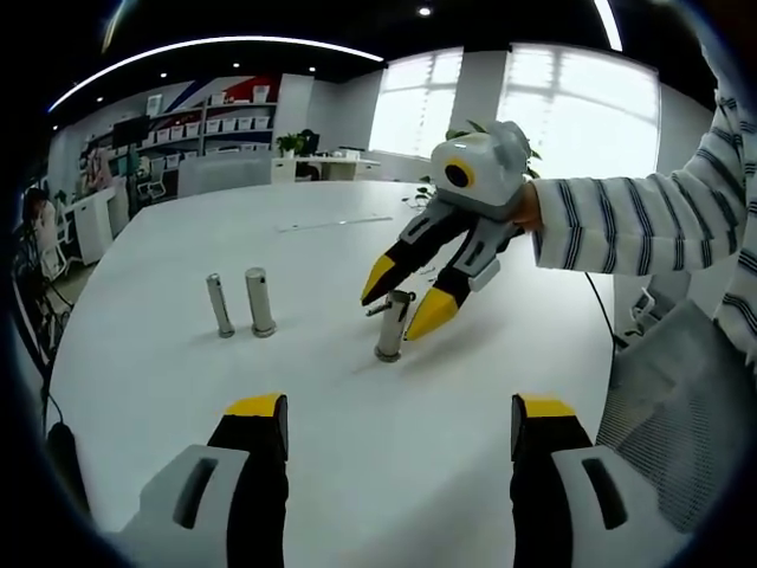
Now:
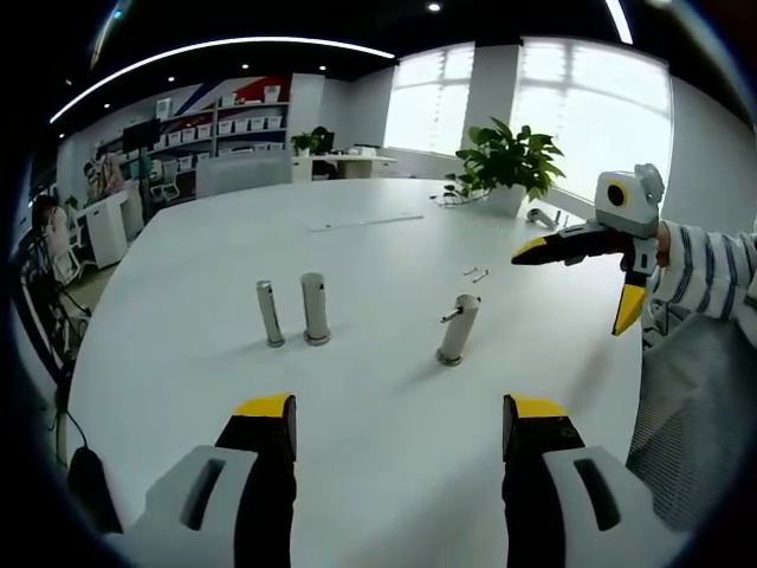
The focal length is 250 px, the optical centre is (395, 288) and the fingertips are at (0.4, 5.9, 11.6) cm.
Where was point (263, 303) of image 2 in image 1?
[213, 295]
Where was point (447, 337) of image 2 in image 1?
[383, 333]
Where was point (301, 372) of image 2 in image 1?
[247, 363]
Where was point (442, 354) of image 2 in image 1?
[380, 350]
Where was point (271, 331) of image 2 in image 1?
[222, 323]
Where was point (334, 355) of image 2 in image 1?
[279, 347]
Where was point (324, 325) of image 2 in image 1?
[268, 318]
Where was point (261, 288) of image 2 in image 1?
[211, 280]
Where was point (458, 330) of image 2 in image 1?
[391, 326]
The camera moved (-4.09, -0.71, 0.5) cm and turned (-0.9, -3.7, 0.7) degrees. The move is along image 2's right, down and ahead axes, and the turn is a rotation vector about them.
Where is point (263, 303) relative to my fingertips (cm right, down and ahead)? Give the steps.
Same point in image 1: (213, 295)
Lens distortion: too large to triangulate
Depth ≈ 18.5 cm
Right of the camera ≈ -10.9 cm
Down from the camera ≈ 1.2 cm
Offset = (right, down, depth) - fingertips = (-10.9, 1.2, 18.5) - (0.4, 5.9, 11.6) = (-11.3, -4.7, 6.9) cm
Between the fingers? no
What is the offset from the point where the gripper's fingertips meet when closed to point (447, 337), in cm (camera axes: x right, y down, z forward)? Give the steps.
Same point in image 1: (383, 333)
Lens distortion: small
With the camera's turn undone = (383, 333) rotated by (0.9, 3.7, -0.7) degrees = (400, 329)
Shift in x = 400 - 447 = -47 px
Pixels from centre = 400 - 395 = 5 px
Depth = (focal length · move right - pixels from centre · move ahead) / shift = (250 · (-4.09) - 5 · 0.5) / (-47) = (-1022.5 - 2.5) / (-47) = -1025 / (-47) = 21.8 cm
Right of the camera ≈ 4.7 cm
Down from the camera ≈ 4.4 cm
Offset = (right, down, depth) - fingertips = (4.7, 4.4, 21.8) - (0.4, 5.9, 11.6) = (4.3, -1.5, 10.2) cm
Between the fingers? no
